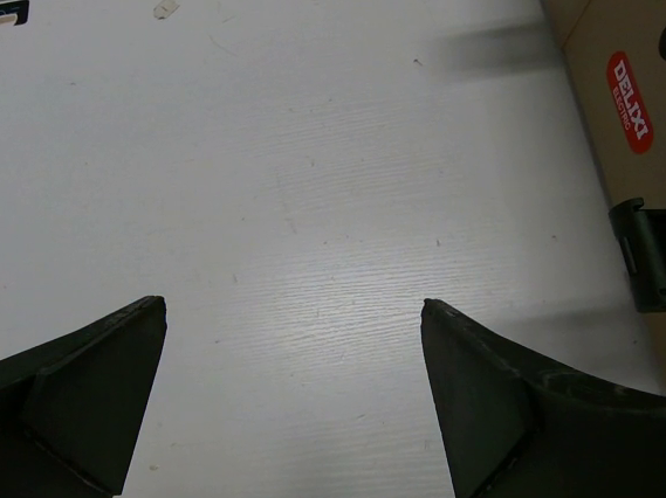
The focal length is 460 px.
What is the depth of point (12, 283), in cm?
39.5
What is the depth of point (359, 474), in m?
0.321
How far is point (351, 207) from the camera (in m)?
0.384
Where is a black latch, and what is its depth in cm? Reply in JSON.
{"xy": [652, 235], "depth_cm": 20.4}
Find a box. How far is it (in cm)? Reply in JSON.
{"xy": [622, 25], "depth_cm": 30.2}
